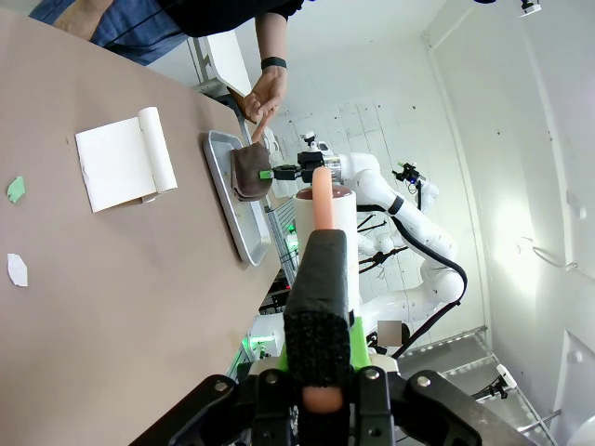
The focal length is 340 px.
From this vantage point, how far off is pixel (x=450, y=139), in feet? No need to be exact. Say it as you would aloud.
Twelve feet
What depth would a depth sensor at the camera report for pixel (x=288, y=242), in feet? No need to be exact. Say it as you would aloud.
Seven feet
In the actual world, pixel (x=450, y=139) is how far from pixel (x=552, y=397), in feet? No need to be exact. Say it as you would aloud.
Ten feet
